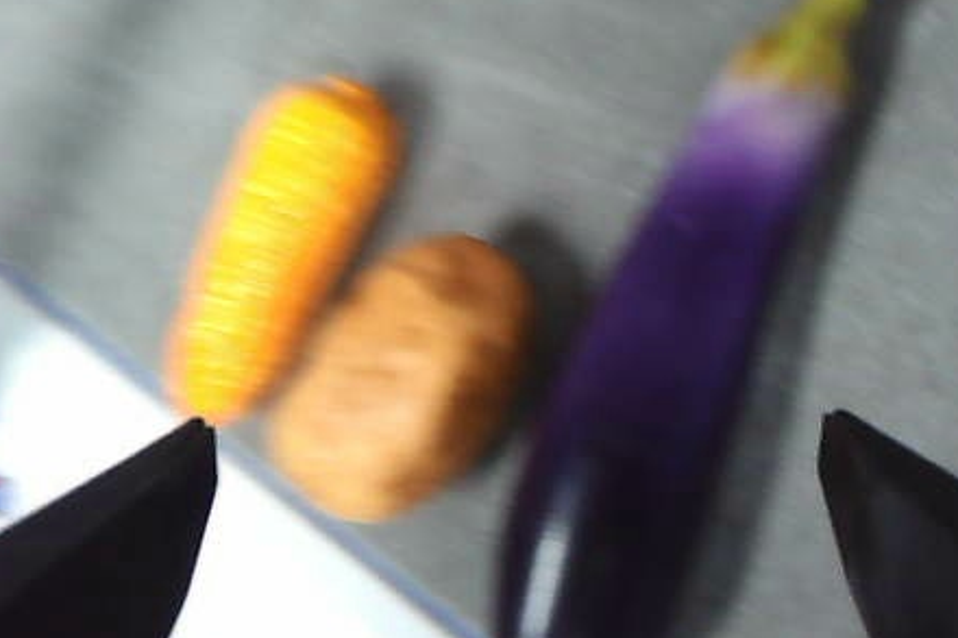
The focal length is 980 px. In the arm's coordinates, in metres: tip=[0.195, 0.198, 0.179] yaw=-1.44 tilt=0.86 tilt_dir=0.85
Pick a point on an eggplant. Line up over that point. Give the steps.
Eggplant: at (623, 462)
Spot straight below the gripper: (903, 451)
Error right in the picture ≈ -0.048 m
Error up in the picture ≈ -0.004 m
Picture right, in the arm's axes = (cos(yaw), sin(yaw)) = (cos(-1.44), sin(-1.44)) = (0.130, -0.991)
Picture up, in the arm's axes = (-sin(yaw), cos(yaw)) = (0.991, 0.130)
Move = error right · picture right + error up · picture up = -0.048 · (0.130, -0.991) + (-0.004) · (0.991, 0.130) = (-0.010, 0.047) m
Target = tip + move = (0.195, 0.198) + (-0.010, 0.047) = (0.185, 0.245) m
Length of the move = √((-0.010)² + 0.047²) = 0.048 m
Lined up before the move (within 0.02 m)? 0.048 ≥ 0.02, so no
